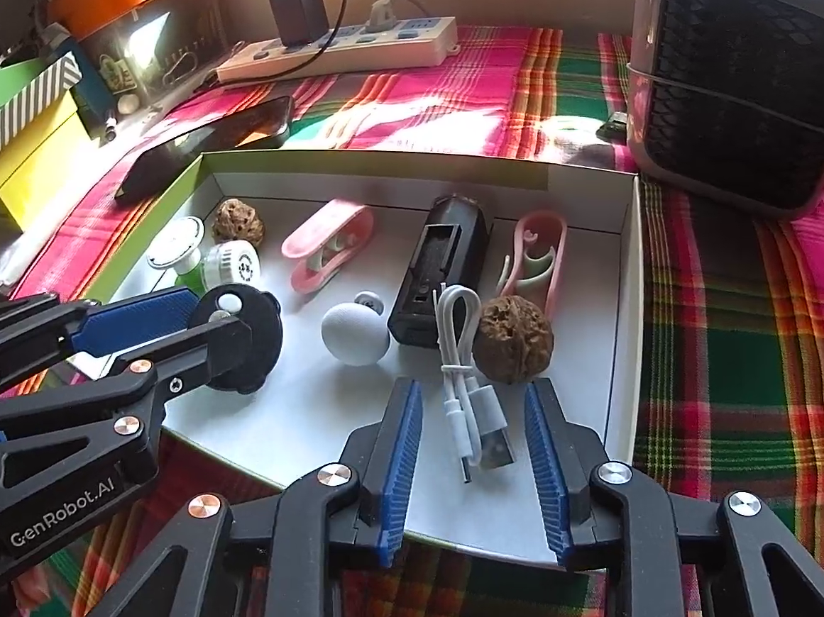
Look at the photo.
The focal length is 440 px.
If the white ball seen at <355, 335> got shoved toward the walnut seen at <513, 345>, would it move to the right from the camera's view?
[A] yes
[B] no
A
Does the left half of the photo contain less or more of the shallow white box seen at <280, 431> than the right half?
[A] less
[B] more
B
Suppose a toss meant for the walnut hit the white ball instead. Did it go wide to the right or left of the target, as seen by the camera?
[A] right
[B] left
B
